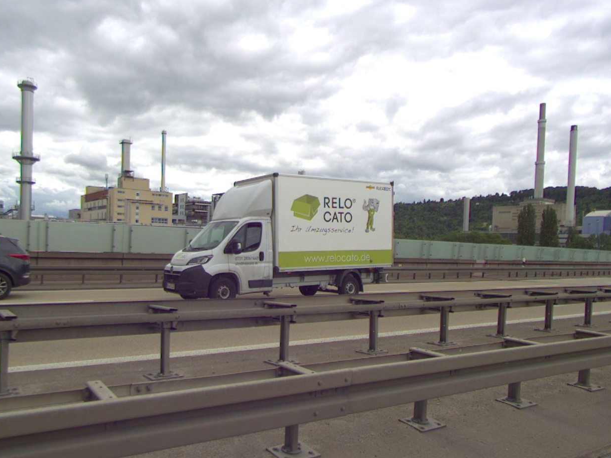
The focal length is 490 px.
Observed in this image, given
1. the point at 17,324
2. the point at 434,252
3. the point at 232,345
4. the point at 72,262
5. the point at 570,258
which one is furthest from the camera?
the point at 570,258

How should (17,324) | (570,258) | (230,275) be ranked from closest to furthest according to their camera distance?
1. (17,324)
2. (230,275)
3. (570,258)

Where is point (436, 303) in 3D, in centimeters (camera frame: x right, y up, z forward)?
(175, -97, 679)

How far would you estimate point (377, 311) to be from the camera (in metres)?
5.99

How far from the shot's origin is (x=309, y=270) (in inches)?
531

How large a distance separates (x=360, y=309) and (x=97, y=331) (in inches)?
126

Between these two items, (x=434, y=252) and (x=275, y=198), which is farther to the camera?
(x=434, y=252)

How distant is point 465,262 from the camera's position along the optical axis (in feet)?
97.6

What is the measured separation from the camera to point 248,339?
6.59 meters

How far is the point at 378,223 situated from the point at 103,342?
9913 mm

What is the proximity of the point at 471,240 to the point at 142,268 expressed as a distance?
2228 centimetres

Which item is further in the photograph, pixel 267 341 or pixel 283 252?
pixel 283 252

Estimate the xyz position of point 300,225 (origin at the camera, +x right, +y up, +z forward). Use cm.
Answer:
(-15, 9, 1291)

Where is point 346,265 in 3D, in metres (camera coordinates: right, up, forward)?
(1.11, -0.97, 13.80)

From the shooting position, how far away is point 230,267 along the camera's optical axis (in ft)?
38.9

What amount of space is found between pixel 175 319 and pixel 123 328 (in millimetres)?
525

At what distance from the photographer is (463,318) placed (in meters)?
9.73

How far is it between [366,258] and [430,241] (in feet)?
54.2

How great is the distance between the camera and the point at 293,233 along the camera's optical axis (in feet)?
41.7

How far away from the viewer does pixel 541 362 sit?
4.59 metres

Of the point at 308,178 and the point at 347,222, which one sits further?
the point at 347,222

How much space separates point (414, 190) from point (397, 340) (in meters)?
9.71

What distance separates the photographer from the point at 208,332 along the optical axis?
7.09 metres
